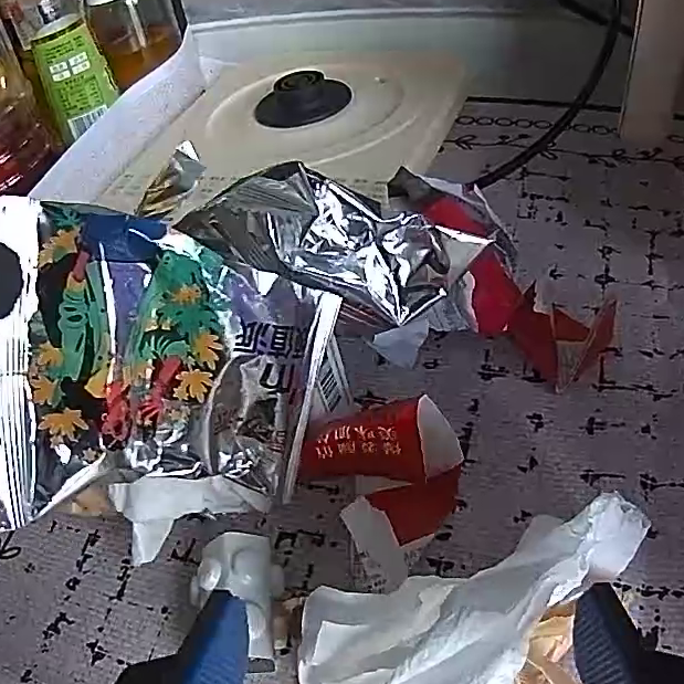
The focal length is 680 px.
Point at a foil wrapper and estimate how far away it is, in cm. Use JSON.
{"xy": [294, 223], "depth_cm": 19.0}
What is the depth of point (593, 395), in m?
0.251
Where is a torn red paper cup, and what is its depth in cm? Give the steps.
Location: (404, 453)
Endpoints: (347, 415), (437, 529)
Size in the image = √((437 − 347)² + (529 − 415)²) = 145 px
Real size ≈ 4.8 cm
Depth = focal length × real size / size in the image = 680 × 4.8 / 145 = 22.5 cm
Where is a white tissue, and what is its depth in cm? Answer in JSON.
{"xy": [435, 653], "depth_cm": 14.4}
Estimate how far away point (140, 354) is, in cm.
16.3
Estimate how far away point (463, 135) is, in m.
0.373
